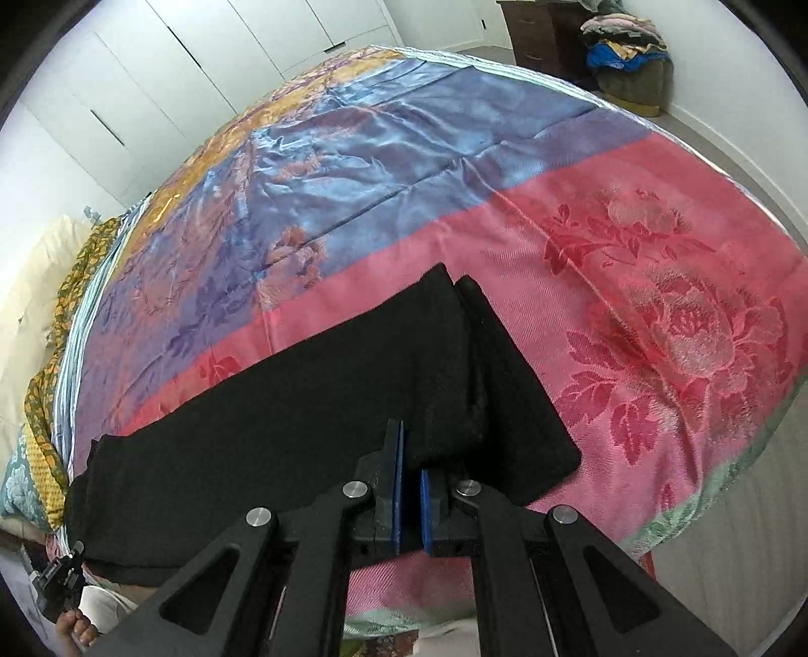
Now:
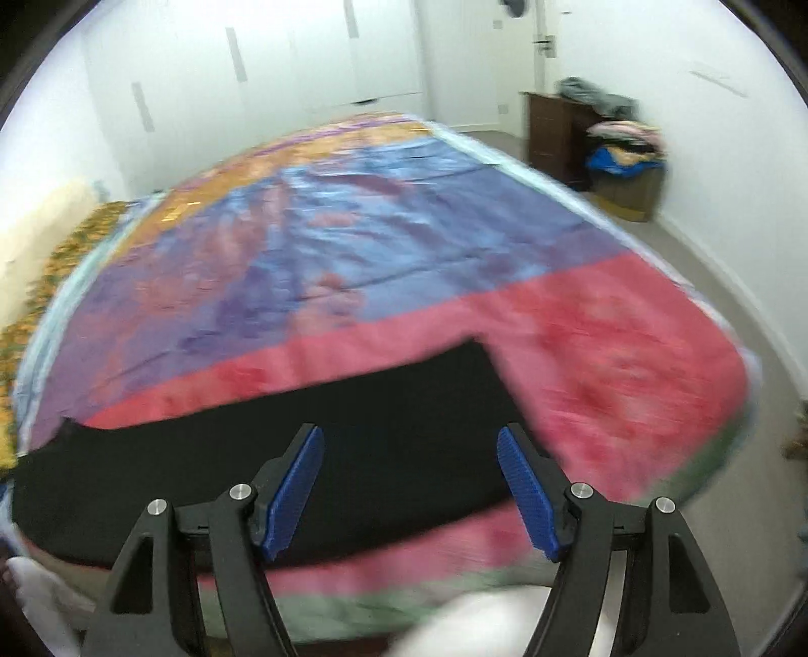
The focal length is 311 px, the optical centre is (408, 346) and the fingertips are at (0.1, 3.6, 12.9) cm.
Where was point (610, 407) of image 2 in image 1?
[660, 354]
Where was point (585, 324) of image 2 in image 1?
[608, 231]
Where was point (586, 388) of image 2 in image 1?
[622, 326]
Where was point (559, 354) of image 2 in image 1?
[577, 278]
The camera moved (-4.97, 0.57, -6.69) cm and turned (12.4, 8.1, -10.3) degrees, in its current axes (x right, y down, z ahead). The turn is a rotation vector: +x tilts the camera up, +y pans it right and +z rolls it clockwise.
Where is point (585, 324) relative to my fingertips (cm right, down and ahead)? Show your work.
In image 1: (608, 231)
Lens distortion: too large to triangulate
Depth ≈ 25.5 cm
Right of the camera ≈ 16.5 cm
Down from the camera ≈ -2.1 cm
From the fingertips = (right, down, depth) - fingertips = (16.5, -2.1, 25.5) - (0.1, 3.6, 12.9) = (16.4, -5.7, 12.6) cm
Between the fingers? no
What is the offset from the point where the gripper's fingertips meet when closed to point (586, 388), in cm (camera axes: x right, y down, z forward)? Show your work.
In image 1: (622, 326)
Lens distortion: too large to triangulate
Depth ≈ 21.2 cm
Right of the camera ≈ 13.9 cm
Down from the camera ≈ 3.2 cm
From the fingertips = (right, down, depth) - fingertips = (13.9, 3.2, 21.2) - (0.1, 3.6, 12.9) = (13.8, -0.4, 8.3) cm
Between the fingers? no
